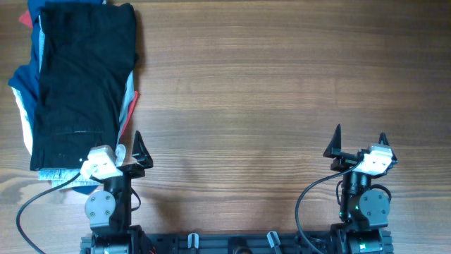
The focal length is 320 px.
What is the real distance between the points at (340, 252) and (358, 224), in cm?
7.4
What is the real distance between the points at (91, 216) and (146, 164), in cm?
17.6
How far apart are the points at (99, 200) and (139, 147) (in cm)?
14.9
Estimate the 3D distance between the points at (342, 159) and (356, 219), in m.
0.122
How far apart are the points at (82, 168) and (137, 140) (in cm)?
13.2
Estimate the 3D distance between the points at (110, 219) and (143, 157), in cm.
15.7
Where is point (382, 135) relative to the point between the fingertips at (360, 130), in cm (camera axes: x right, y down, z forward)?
4.6, 1.1, -0.8
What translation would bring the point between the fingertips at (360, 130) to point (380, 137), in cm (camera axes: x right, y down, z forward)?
4.5, 1.8, -0.4
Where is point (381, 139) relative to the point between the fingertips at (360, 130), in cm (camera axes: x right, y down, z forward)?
4.4, 2.1, -0.9
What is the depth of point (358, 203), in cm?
59.0
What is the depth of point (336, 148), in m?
0.688
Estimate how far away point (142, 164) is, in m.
0.720
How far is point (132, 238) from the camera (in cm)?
64.0
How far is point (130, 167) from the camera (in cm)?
67.9
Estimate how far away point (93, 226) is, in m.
0.573
